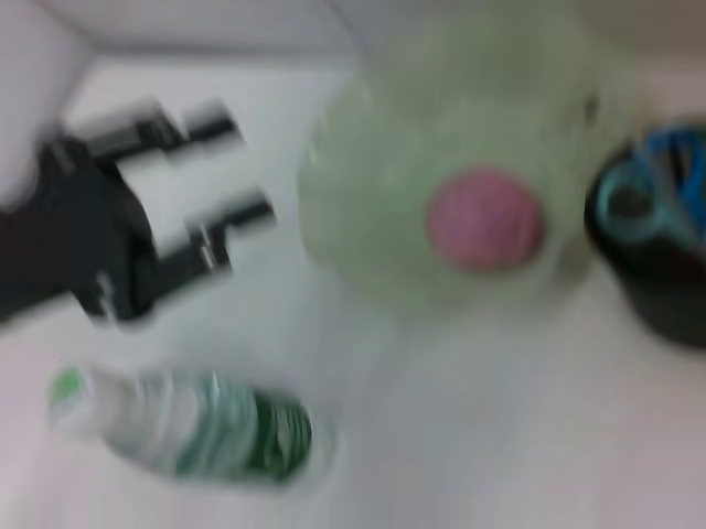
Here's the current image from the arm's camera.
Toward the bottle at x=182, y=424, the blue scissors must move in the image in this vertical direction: down.
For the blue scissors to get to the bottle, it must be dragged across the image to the left.
